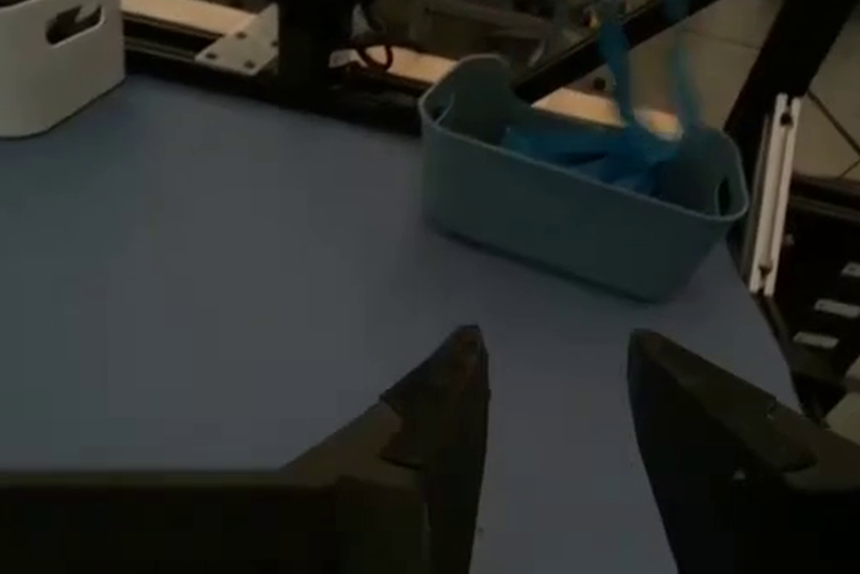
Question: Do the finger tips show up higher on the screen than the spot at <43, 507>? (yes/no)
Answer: Yes.

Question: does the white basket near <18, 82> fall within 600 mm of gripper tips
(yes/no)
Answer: Yes.

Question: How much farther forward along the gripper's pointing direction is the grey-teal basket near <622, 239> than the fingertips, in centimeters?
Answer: Roughly 22.7 cm.

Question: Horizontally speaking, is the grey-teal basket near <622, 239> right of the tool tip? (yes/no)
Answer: Yes.

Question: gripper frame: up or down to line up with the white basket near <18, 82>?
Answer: Up.

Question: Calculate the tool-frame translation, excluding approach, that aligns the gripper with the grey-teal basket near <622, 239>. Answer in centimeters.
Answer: 5.5 cm right, 4.9 cm down.

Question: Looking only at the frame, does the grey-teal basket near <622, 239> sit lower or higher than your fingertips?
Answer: Higher.

